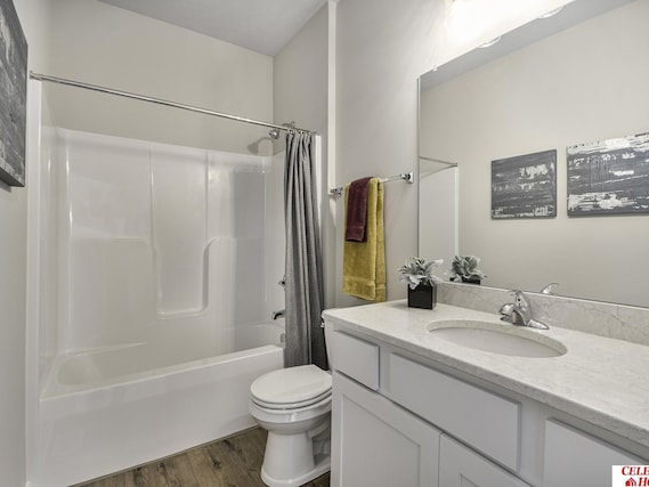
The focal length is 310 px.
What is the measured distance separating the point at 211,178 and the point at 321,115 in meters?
1.03

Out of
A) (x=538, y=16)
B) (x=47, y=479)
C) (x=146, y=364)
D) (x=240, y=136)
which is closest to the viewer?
(x=538, y=16)

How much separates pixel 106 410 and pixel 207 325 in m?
0.96

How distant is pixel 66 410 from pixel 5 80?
135cm

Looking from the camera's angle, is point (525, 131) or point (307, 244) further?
point (307, 244)

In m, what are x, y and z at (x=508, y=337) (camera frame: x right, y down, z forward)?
(0.62, 0.32, 1.03)

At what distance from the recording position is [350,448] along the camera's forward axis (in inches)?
44.0

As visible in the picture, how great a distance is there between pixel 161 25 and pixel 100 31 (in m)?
0.42

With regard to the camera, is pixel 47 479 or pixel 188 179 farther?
pixel 188 179

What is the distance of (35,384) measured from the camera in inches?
53.3

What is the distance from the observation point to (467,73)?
1.31 metres

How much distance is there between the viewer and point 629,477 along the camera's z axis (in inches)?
19.7

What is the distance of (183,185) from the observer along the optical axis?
2416mm

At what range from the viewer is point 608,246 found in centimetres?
92

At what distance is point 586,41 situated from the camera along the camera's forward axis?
3.17 ft

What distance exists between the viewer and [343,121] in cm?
199

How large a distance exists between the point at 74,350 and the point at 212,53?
2.46m

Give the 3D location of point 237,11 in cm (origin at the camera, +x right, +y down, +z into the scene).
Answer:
(-63, -168, 225)

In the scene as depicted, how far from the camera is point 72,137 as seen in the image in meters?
2.04

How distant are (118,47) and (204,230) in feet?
4.77

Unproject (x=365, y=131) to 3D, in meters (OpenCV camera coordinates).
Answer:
(0.24, -0.66, 1.82)

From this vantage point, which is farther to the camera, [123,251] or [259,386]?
[123,251]

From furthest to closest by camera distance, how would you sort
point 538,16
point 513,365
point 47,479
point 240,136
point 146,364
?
point 240,136 > point 146,364 > point 47,479 > point 538,16 > point 513,365
